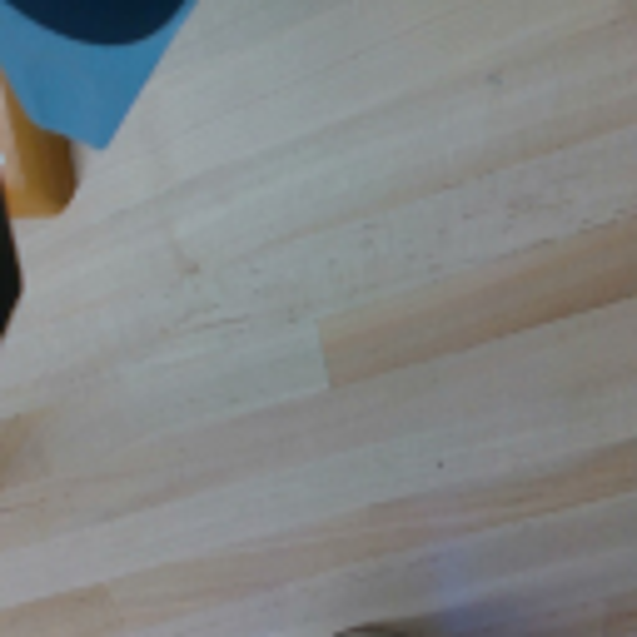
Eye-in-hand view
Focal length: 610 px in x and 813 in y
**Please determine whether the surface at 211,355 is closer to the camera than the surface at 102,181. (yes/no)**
no

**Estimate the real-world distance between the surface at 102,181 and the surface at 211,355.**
86 mm

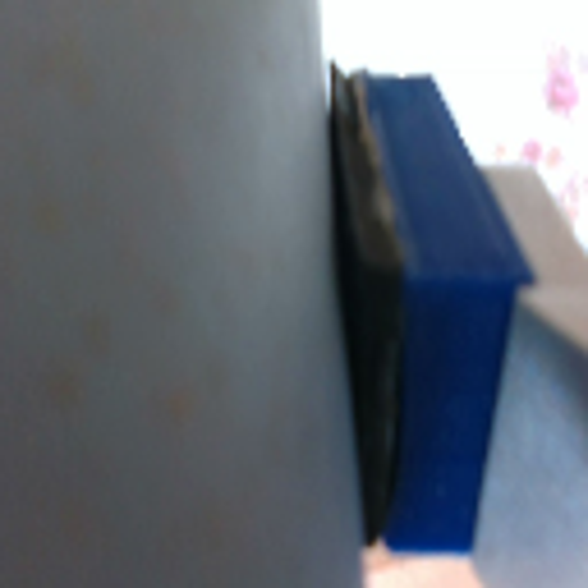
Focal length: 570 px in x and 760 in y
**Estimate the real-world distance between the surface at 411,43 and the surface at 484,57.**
75 mm

